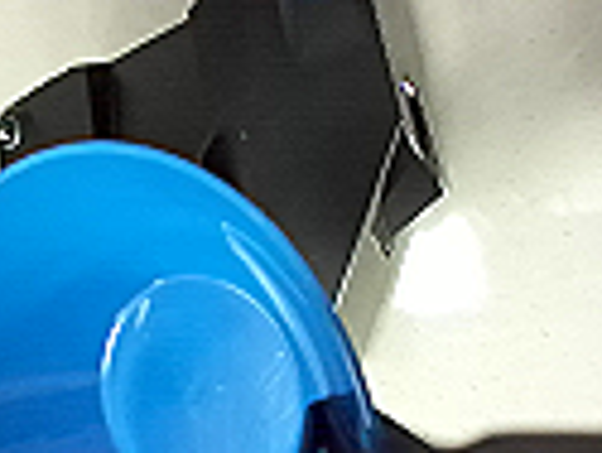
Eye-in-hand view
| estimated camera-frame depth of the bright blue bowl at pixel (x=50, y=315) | 17 cm |
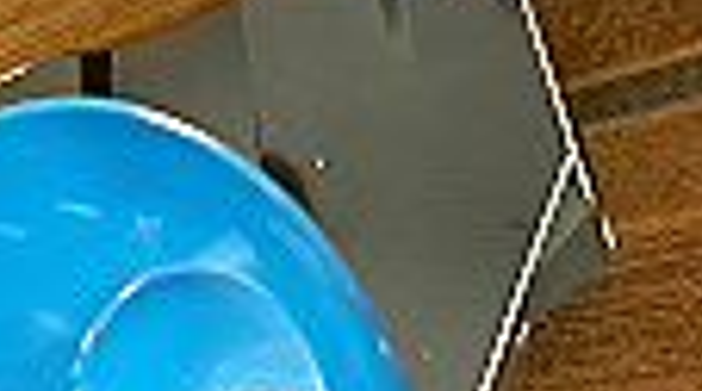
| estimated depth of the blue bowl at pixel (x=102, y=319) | 19 cm |
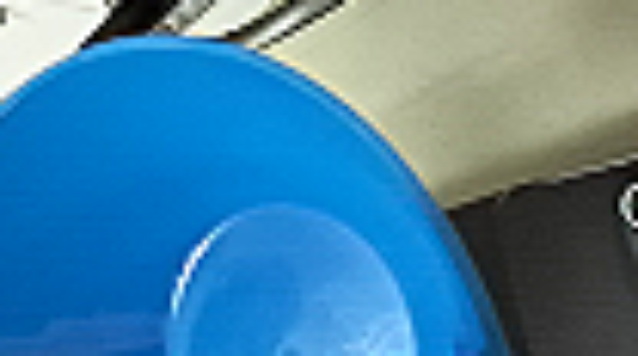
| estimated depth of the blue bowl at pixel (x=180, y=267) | 21 cm |
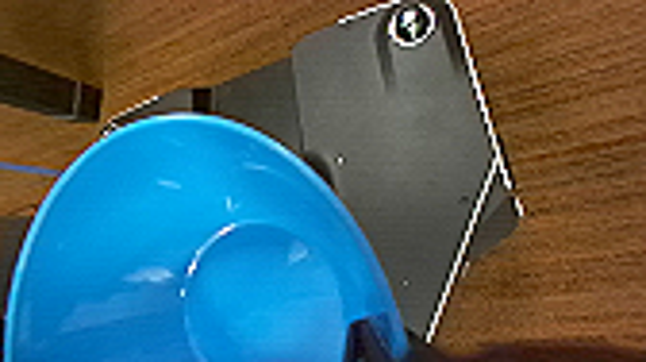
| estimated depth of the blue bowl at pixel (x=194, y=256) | 19 cm |
